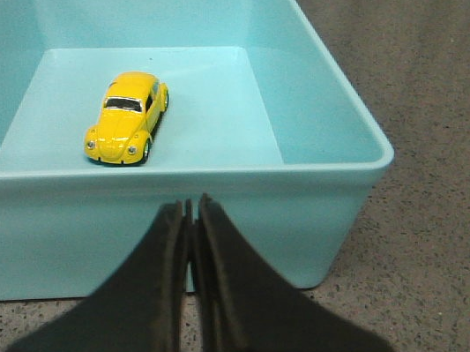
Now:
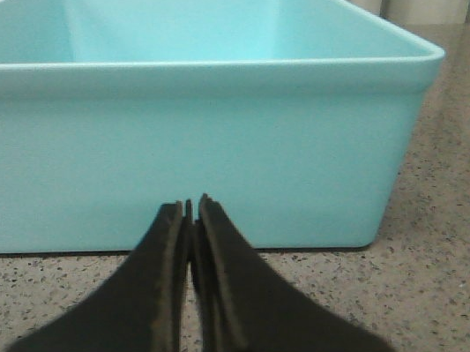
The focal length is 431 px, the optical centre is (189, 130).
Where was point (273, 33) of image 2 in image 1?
[248, 16]
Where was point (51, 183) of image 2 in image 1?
[28, 254]
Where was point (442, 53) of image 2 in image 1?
[391, 154]
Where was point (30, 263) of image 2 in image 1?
[14, 308]
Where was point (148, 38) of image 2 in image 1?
[120, 18]
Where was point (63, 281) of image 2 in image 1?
hidden
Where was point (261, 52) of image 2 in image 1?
[236, 33]
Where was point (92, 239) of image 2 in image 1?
[69, 289]
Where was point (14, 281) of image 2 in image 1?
[1, 330]
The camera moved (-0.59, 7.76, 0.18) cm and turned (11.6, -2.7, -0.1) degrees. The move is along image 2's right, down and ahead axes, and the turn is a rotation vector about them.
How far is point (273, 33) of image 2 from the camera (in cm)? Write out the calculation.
Match in image 1: (248, 16)
Lens distortion: small
With the camera's turn undone = (248, 16) rotated by (-11.6, 2.7, 0.1) degrees = (267, 105)
Disparity in y = 105 - 33 = 72 px
Pixels from centre = 105 - 130 = -25 px
Depth = (focal length * move down - pixels from centre * move ahead) / disparity = (431 * 7.76 - (-25) * 0.18) / 72 = (3344.56 - (-4.5)) / 72 = 3349.06 / 72 = 46.5 cm
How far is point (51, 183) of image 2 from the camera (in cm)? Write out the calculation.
Match in image 1: (28, 254)
Lens distortion: small
With the camera's turn undone = (28, 254) rotated by (-11.6, 2.7, 0.1) degrees = (38, 352)
Disparity in y = 352 - 183 = 169 px
Pixels from centre = 352 - 130 = 222 px
Depth = (focal length * move down - pixels from centre * move ahead) / disparity = (431 * 7.76 - 222 * 0.18) / 169 = (3344.56 - 39.96) / 169 = 3304.6 / 169 = 19.6 cm
